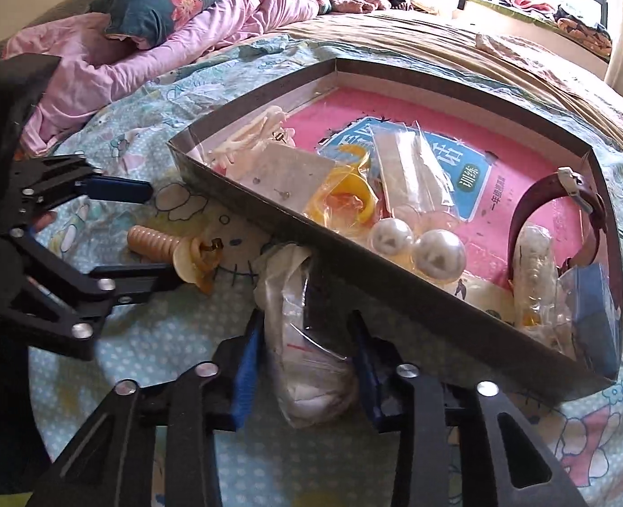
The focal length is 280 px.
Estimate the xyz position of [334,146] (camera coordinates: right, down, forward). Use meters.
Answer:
(0.017, -0.081, 0.198)

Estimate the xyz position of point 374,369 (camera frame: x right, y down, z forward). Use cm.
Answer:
(2.0, 3.7, 8.1)

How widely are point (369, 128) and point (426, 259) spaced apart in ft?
0.517

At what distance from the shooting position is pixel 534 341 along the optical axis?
0.221ft

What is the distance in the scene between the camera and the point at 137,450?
0.046 metres

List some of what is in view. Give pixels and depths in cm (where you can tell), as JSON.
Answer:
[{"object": "floral pillow", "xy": [160, 3]}, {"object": "clear plastic bag", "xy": [304, 340]}, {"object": "box wall", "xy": [398, 308], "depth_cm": 11.6}, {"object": "dark red watch strap", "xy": [528, 204], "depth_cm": 8.5}]

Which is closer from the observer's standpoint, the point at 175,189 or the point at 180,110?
the point at 175,189

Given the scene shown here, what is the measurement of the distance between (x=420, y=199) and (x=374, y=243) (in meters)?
0.047

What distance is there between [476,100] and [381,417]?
27.4 cm

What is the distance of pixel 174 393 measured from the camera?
2.49 inches

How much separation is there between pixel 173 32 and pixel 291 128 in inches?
23.68

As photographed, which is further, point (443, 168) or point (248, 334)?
point (443, 168)

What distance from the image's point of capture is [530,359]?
73 millimetres

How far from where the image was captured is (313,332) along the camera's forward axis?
105 millimetres

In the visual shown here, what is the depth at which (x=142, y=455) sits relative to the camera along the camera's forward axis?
0.047 meters

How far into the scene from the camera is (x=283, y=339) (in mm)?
98

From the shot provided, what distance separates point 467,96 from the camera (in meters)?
0.204

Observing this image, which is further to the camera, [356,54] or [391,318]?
[356,54]
